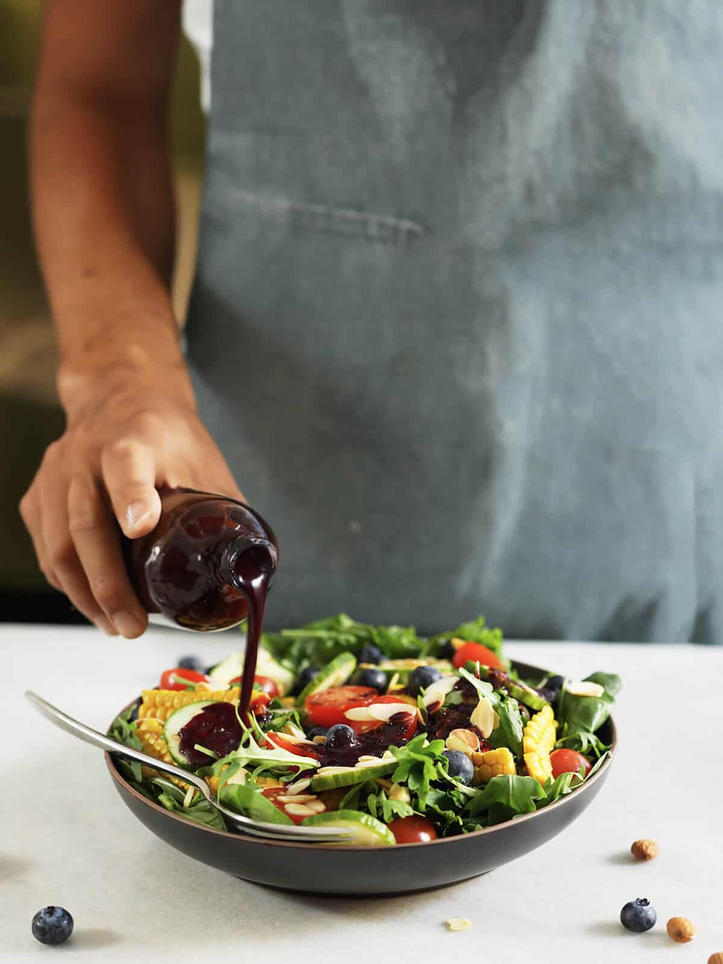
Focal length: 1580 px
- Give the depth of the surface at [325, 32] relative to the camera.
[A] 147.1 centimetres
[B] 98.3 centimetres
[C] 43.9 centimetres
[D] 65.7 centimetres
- B
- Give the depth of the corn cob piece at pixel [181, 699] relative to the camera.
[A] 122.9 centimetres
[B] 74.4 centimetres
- B
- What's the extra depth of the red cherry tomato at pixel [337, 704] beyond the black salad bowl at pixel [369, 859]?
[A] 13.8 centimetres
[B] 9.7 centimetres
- A
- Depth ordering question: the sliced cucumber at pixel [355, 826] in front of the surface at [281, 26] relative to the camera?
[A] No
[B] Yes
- B
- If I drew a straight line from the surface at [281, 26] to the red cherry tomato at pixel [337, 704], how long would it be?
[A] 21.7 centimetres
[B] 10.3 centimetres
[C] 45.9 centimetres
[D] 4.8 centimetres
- C
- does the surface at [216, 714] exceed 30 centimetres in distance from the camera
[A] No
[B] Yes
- B
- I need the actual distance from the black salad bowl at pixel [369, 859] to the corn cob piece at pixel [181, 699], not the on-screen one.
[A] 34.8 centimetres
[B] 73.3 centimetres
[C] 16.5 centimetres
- C
